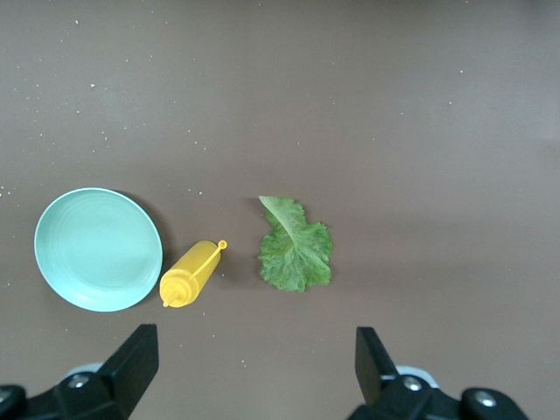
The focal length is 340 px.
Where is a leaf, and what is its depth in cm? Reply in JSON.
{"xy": [296, 248], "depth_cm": 52.3}
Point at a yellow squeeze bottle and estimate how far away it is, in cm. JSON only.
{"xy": [181, 284], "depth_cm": 39.2}
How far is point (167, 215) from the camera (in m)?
0.532
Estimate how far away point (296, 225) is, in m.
0.513
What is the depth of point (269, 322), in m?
0.563
